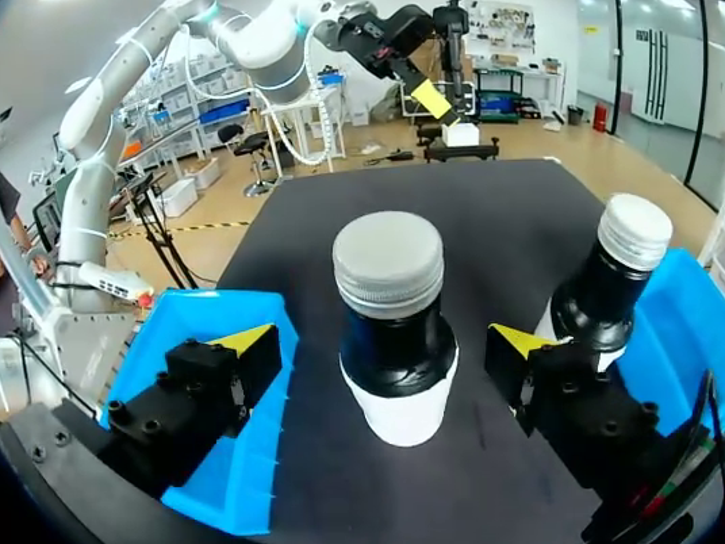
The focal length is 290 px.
Which of the cap located at (388, 252) or the bottle located at (401, 352) has the larger y coordinate if y increases downward in the image?
The bottle.
With y measured downward from the top of the image, whose center has the higher y number, the bottle located at (401, 352) or the cap located at (388, 252)?
The bottle.
